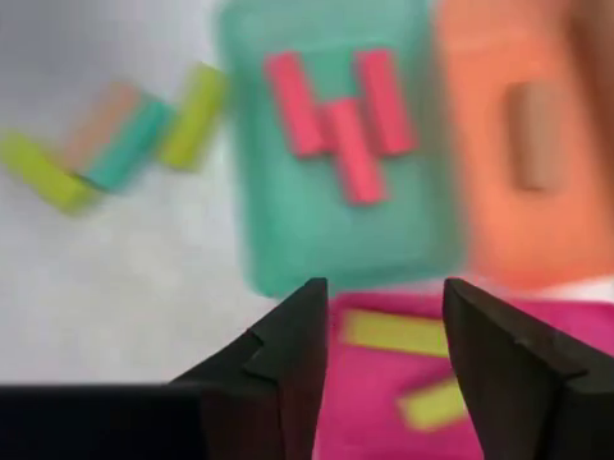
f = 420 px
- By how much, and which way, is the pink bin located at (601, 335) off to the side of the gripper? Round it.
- right: 15 cm
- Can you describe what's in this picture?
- A blurry view past two black gripper fingers shows teal, orange and pink bins with small blocks in them, and four more blocks on a pale surface to the left.
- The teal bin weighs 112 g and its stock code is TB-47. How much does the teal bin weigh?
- The teal bin weighs 112 g.
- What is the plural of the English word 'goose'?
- Geese
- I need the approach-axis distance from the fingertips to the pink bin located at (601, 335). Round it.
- 12 cm
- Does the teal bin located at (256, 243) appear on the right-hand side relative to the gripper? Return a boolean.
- false
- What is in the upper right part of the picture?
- It's an orange bin with a tan block in it.
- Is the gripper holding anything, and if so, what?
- No, the gripper doesn't appear to be holding anything.
